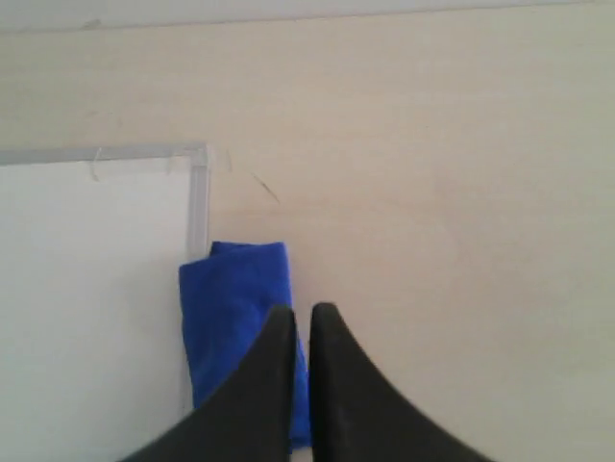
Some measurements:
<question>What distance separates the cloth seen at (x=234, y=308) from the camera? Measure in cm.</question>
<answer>34.7 cm.</answer>
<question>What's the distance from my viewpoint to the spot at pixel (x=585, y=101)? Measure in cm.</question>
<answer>48.3 cm.</answer>
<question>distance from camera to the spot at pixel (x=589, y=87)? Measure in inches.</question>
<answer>19.4 in.</answer>
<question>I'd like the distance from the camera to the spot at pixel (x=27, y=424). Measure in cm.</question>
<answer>34.5 cm.</answer>
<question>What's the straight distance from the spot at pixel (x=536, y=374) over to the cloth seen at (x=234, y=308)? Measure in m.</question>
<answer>0.234 m.</answer>
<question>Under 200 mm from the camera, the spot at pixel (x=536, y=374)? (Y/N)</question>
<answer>N.</answer>
